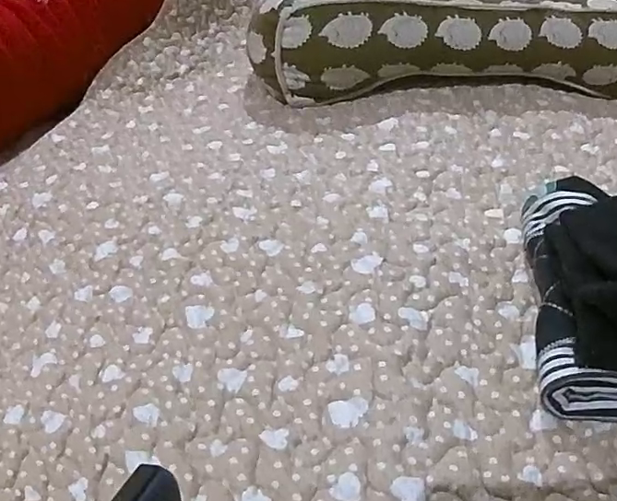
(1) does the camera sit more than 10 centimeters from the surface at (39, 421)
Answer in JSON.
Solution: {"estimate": true}
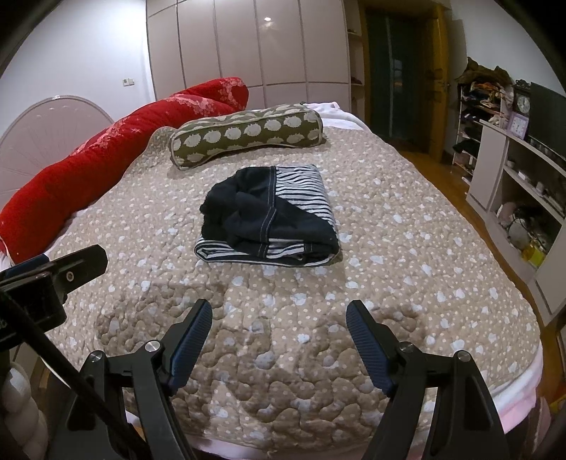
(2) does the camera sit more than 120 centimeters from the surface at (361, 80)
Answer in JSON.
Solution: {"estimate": true}
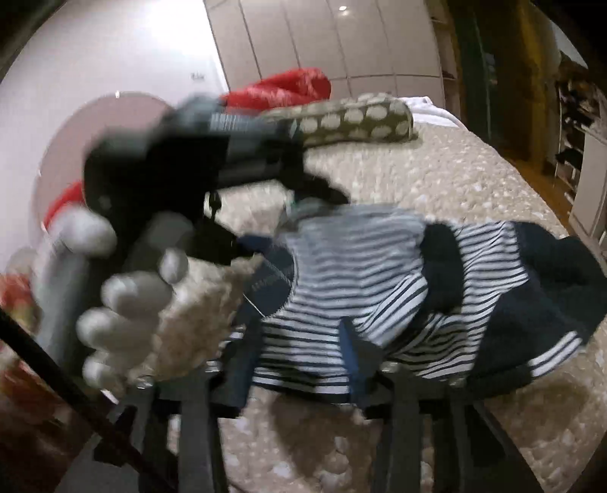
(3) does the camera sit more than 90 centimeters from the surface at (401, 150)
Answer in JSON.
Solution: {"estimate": false}
